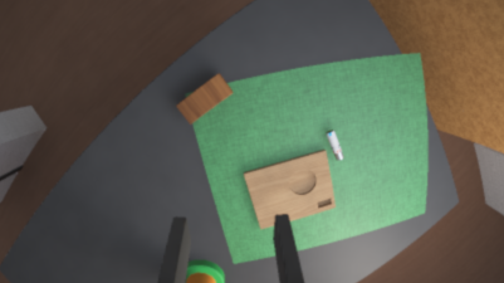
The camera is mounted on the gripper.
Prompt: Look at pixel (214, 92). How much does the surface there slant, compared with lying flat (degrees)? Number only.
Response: 0

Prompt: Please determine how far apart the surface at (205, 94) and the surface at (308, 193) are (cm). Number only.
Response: 23

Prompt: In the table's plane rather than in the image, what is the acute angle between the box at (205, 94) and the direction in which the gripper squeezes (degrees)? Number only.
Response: 34

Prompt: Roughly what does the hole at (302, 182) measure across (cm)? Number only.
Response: 5

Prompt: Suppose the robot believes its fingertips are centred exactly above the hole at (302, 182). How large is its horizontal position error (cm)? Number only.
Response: 15

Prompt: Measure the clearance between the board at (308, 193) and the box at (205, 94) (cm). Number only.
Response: 11

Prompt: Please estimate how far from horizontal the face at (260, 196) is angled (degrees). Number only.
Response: 0

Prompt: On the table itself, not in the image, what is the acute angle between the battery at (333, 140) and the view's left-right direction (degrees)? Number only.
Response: 64

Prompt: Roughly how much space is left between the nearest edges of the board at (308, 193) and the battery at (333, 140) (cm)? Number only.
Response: 1

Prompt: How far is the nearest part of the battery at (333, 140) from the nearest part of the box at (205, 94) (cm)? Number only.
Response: 16

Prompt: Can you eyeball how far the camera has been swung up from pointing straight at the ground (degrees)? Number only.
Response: 13

